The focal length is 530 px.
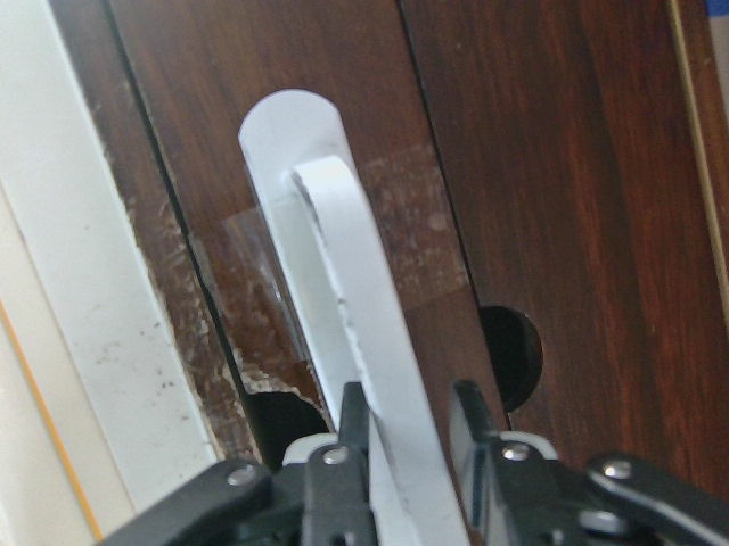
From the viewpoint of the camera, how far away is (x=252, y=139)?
0.494ft

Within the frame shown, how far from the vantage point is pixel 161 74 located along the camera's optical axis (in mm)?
145

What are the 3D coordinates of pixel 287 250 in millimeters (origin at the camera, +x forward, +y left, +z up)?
(151, 24, 6)

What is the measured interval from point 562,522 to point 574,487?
0.021 m

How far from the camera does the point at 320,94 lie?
158 mm

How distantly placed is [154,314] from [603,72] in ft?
0.539

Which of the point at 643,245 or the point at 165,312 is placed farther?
the point at 643,245

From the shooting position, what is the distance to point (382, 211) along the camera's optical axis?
0.166m

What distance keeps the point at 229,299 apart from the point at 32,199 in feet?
0.193

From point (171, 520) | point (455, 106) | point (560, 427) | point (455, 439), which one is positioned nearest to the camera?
point (171, 520)

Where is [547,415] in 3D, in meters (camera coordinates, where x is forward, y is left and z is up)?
(0.188, -0.061, -0.051)

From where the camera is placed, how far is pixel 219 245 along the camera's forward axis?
15.3cm

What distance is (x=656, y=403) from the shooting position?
0.650ft

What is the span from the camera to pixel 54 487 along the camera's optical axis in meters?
0.152

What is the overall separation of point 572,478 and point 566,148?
0.375 feet

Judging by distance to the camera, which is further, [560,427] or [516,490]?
[560,427]

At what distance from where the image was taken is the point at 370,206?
6.49 inches

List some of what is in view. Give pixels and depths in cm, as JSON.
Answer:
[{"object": "handle", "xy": [342, 284], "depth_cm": 12.7}]
